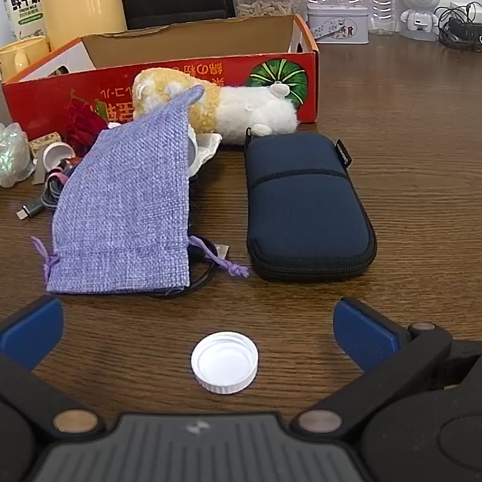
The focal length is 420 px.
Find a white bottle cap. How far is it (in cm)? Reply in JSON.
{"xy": [225, 359], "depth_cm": 17.9}
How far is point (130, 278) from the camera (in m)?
0.22
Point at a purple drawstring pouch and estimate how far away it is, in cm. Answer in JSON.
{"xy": [119, 220], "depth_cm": 24.0}
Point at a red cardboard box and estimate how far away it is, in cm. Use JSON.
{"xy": [287, 56], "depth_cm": 35.0}
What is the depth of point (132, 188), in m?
0.24
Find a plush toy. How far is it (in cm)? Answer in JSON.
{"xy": [228, 109], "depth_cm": 32.8}
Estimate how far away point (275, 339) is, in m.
0.19
